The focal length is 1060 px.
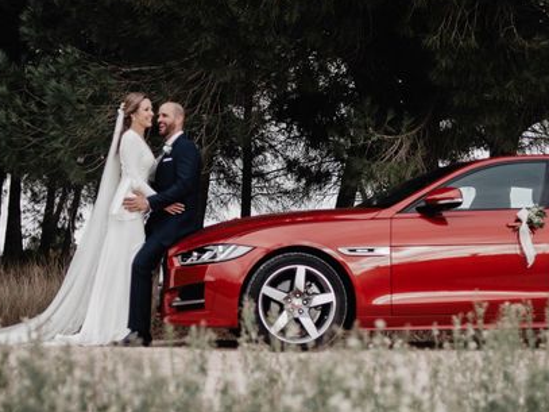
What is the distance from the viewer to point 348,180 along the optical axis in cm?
1305

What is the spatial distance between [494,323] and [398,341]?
180 inches

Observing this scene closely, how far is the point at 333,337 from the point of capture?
27.0ft

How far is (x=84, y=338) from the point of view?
964cm

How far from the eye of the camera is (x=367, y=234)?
28.1 feet

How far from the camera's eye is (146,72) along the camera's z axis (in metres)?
15.1

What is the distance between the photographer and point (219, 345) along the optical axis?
9.80 m

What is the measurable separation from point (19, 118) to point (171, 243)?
232 inches

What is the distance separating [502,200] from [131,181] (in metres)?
3.35

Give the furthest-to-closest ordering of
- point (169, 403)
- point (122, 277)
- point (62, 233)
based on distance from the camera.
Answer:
1. point (62, 233)
2. point (122, 277)
3. point (169, 403)

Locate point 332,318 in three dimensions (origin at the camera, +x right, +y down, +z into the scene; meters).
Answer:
(0.46, 0.88, 8.34)

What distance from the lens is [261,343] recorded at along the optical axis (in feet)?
13.7

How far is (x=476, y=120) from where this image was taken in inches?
500

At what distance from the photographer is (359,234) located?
336 inches

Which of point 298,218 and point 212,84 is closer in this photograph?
point 298,218

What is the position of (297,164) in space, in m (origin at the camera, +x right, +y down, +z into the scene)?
(0.42, -0.76, 19.36)

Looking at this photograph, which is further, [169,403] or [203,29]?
[203,29]

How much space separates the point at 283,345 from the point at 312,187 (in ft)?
36.8

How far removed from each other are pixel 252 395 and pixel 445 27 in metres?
9.31

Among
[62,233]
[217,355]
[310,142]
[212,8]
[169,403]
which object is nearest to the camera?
[169,403]

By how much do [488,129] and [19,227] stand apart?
62.7 ft

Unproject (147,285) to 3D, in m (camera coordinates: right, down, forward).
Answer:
(-1.10, 0.69, 9.25)

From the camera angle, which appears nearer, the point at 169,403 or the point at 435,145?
the point at 169,403
